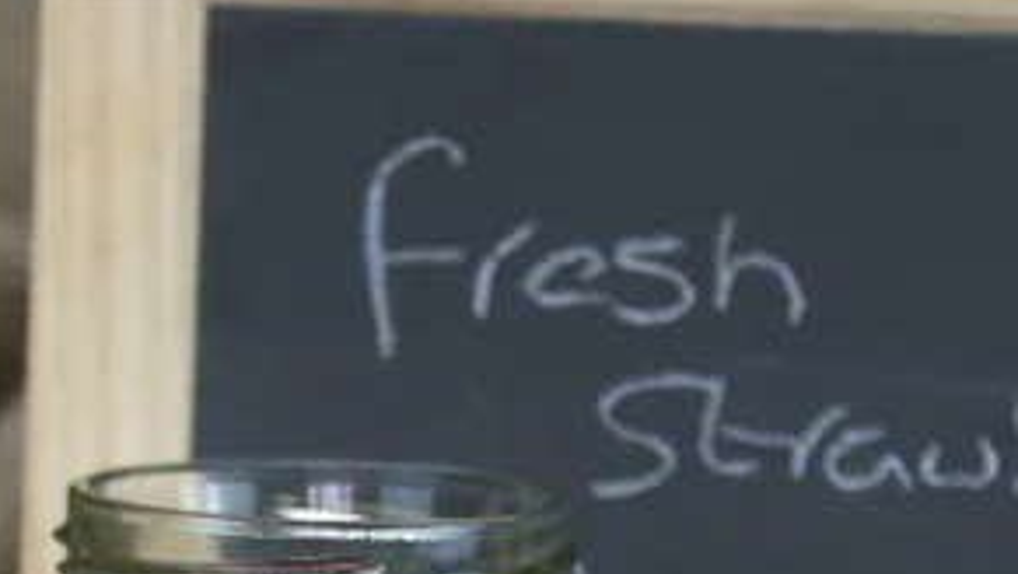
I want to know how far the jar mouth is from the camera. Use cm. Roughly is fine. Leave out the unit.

60

